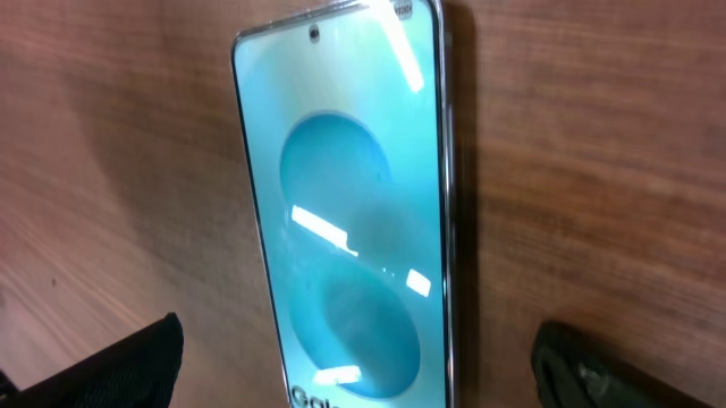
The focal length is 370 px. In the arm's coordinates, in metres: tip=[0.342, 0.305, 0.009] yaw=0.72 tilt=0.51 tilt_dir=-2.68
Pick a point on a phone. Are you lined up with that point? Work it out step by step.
Phone: pixel (338, 67)
Spot straight below the gripper: (384, 308)
Offset right in the picture ≈ -0.014 m
Offset up in the picture ≈ 0.067 m
Picture right, in the arm's axes = (cos(yaw), sin(yaw)) = (cos(0.72), sin(0.72)) = (0.752, 0.659)
Picture up, in the arm's axes = (-sin(yaw), cos(yaw)) = (-0.659, 0.752)
Move = offset right · picture right + offset up · picture up = -0.014 · (0.752, 0.659) + 0.067 · (-0.659, 0.752) = (-0.055, 0.041) m
Target = tip + move = (0.342, 0.305) + (-0.055, 0.041) = (0.287, 0.346) m
Length of the move = √((-0.055)² + 0.041²) = 0.069 m
Lined up (within 0.02 m)? 0.069 ≥ 0.02, so no
